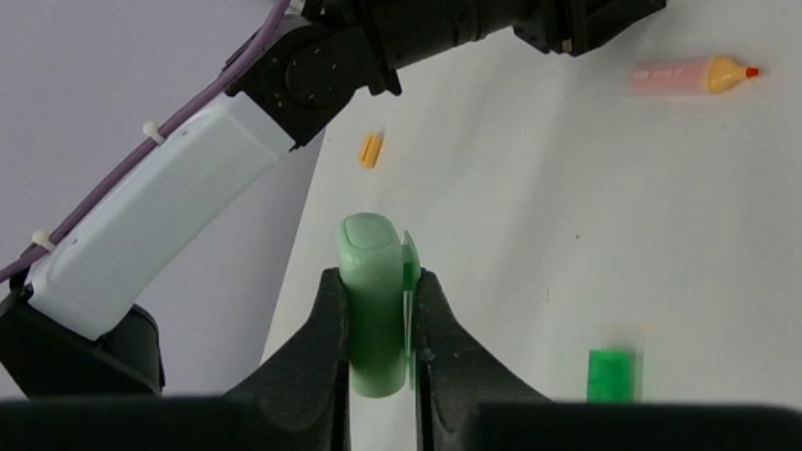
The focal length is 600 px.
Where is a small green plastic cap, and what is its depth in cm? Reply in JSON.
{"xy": [371, 248], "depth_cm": 12.8}
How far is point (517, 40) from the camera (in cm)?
56.4
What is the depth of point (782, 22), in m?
0.34
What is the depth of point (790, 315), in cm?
28.9
